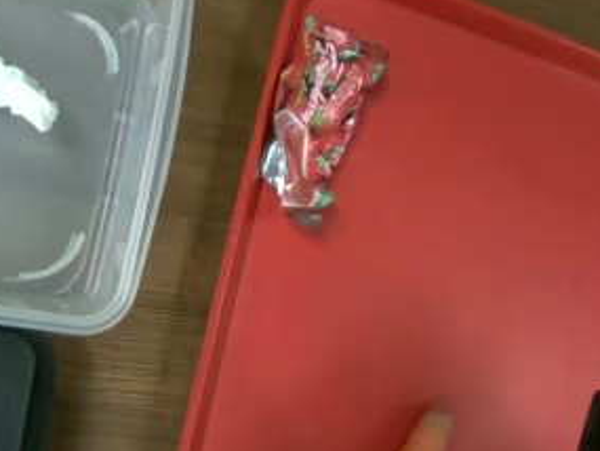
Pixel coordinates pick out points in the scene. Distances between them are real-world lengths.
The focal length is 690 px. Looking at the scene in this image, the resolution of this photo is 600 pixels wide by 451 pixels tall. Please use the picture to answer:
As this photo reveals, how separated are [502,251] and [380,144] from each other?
0.105 meters

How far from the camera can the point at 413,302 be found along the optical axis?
16.44 inches

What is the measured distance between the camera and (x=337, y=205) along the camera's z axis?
0.407m

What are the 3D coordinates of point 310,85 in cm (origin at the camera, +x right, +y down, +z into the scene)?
(0.6, -8.1, 39.2)

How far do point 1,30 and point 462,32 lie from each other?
0.285 meters

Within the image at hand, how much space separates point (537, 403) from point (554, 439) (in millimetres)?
25

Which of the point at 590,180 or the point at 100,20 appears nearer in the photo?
the point at 100,20

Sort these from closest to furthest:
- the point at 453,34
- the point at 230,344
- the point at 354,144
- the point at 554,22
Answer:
the point at 230,344 → the point at 354,144 → the point at 453,34 → the point at 554,22

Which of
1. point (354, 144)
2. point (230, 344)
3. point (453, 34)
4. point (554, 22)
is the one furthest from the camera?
point (554, 22)

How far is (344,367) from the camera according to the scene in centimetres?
39.8

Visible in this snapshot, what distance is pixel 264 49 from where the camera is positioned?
40.3cm

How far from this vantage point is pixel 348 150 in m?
0.414

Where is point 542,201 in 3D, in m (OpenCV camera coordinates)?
(0.158, -0.017, 0.459)

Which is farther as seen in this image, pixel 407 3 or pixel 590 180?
pixel 590 180

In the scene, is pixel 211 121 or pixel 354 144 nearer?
pixel 211 121

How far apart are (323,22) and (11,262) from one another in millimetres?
222

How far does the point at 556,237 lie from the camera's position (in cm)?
45.9

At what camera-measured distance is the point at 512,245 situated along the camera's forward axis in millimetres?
447

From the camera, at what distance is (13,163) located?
13.50 inches

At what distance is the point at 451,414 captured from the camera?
418 millimetres

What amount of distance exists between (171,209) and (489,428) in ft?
0.761

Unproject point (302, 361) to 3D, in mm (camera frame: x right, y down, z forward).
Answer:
(1, 76, 390)

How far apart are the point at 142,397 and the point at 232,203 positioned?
11.5 cm
